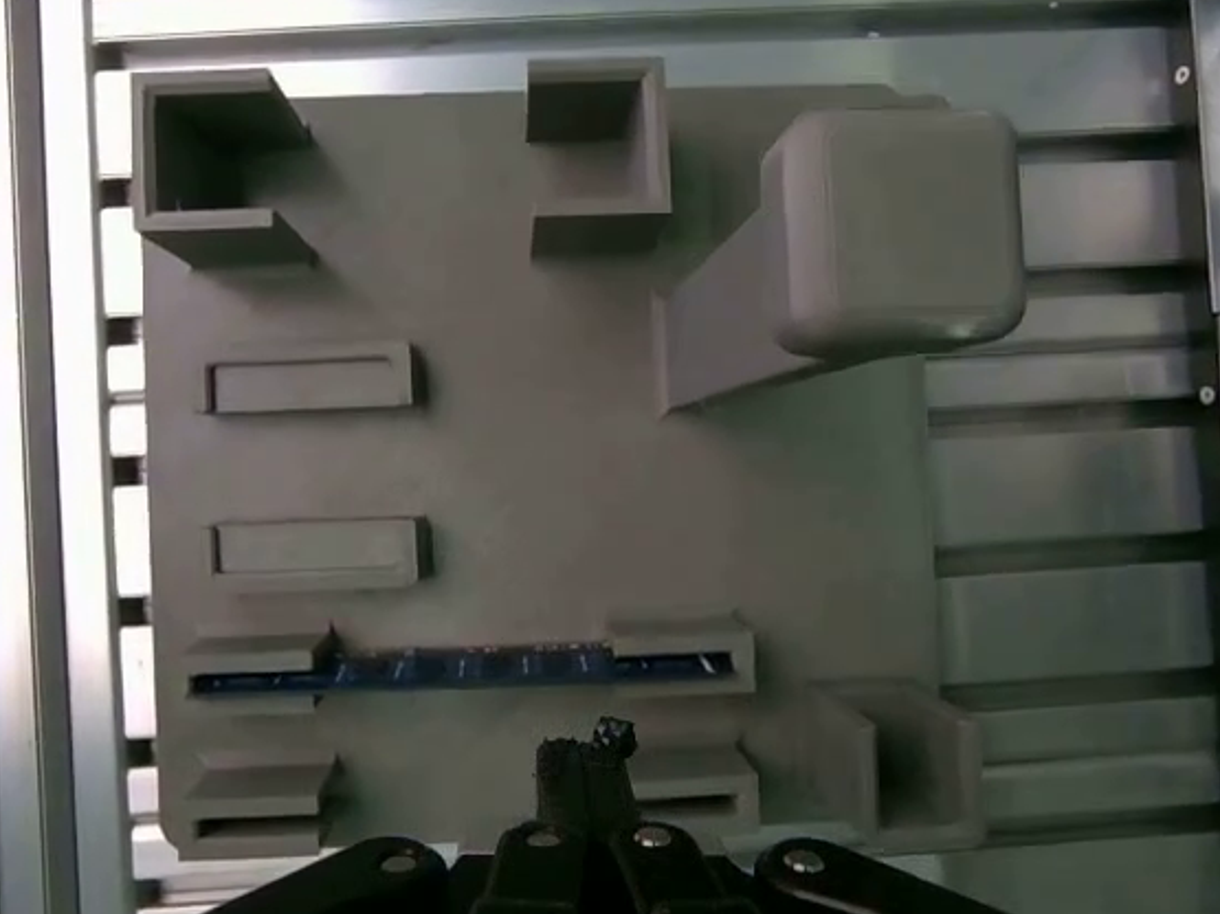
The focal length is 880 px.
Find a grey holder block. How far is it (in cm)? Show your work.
Location: (205, 126)
Opposite edges: (218, 70), (225, 266)
Span in pixels = sqrt((225 - 218)^2 + (266 - 70)^2) = 196 px
Physical span ≈ 4.8 cm
Distance = focal length * physical span / span in pixels = 880 * 4.8 / 196 = 21.6 cm
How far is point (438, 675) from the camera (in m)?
0.217
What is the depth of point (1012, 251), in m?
0.104
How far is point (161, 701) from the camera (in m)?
0.239
